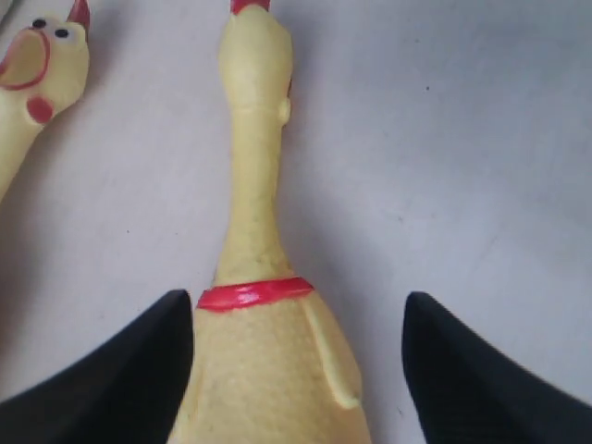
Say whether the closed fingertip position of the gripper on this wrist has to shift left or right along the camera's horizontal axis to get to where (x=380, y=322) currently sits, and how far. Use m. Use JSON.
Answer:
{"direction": "right", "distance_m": 0.043}

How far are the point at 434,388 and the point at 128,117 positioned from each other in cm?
23.0

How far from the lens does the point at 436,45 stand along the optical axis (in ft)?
0.89

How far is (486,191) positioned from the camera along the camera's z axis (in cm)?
25.3

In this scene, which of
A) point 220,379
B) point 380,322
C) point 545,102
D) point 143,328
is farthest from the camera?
point 545,102

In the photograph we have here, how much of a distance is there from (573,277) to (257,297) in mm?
172

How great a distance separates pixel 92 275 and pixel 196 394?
0.10 meters

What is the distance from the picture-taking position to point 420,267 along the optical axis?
245 millimetres

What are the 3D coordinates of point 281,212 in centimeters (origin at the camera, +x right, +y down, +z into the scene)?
(-0.7, 0.6, 25.3)

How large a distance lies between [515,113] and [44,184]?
0.27 metres

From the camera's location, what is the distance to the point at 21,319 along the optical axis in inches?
9.55

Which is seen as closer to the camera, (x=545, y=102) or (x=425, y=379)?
(x=425, y=379)

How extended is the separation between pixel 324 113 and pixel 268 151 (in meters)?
0.06

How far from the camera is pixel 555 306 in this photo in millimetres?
240

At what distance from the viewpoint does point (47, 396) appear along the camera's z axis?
7.0 cm

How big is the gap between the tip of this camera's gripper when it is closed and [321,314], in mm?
82

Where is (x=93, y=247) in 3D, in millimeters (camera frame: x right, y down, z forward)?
(-110, 25, 250)

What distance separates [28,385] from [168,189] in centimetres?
12.2

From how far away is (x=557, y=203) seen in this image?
0.25m

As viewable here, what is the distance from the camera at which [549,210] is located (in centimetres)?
25.0

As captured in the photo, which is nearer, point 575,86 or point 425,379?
point 425,379

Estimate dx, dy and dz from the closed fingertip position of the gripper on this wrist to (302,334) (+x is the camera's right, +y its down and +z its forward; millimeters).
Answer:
(2, 23, 68)

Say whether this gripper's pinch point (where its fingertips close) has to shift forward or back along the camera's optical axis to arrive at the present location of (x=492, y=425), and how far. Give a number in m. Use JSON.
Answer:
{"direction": "back", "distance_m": 0.049}

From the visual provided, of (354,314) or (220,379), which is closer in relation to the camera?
(220,379)

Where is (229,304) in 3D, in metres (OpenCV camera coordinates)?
(-0.027, 0.042, 0.186)

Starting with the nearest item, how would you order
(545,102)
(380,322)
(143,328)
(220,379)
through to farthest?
(143,328)
(220,379)
(380,322)
(545,102)

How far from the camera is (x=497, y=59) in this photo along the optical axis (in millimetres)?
270
